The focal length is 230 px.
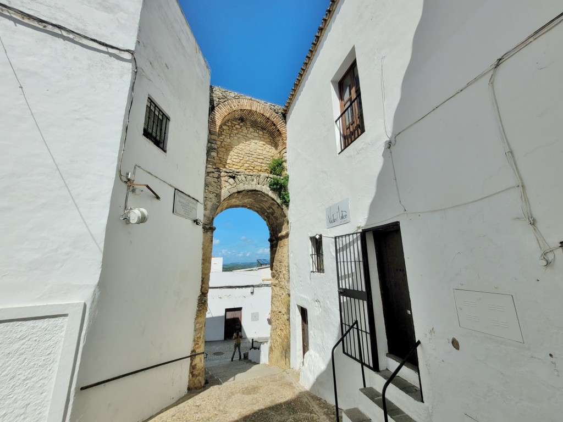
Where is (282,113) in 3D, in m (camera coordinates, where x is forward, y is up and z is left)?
(7.93, 3.31, -0.03)

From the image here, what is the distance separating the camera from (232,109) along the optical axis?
7.18 meters

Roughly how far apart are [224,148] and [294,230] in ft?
11.0

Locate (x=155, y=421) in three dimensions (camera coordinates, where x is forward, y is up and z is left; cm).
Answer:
(353, -317, 190)

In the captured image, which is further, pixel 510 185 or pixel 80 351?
pixel 80 351

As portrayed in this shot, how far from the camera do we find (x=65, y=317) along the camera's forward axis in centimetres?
260

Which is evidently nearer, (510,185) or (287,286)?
(510,185)

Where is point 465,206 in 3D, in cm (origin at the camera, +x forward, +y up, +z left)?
(215, 4, -169)

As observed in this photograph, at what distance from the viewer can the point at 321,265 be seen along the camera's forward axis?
5.12 meters

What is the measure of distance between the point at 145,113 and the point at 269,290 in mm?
14841

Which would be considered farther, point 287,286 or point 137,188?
point 287,286

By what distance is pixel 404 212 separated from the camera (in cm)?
283

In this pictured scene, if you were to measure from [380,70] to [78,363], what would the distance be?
5.34m

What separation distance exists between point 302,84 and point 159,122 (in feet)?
13.5

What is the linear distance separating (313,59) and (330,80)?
60.7 inches

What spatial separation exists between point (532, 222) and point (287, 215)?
18.2 ft

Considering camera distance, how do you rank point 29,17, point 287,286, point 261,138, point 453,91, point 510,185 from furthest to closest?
point 261,138 → point 287,286 → point 29,17 → point 453,91 → point 510,185

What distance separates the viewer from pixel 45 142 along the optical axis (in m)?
2.83

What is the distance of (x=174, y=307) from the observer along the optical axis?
4395 millimetres

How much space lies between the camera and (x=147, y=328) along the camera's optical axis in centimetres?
366

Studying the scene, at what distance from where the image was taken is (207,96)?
659 centimetres

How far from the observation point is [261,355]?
29.0 ft

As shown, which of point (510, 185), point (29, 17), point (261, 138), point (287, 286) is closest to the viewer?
point (510, 185)
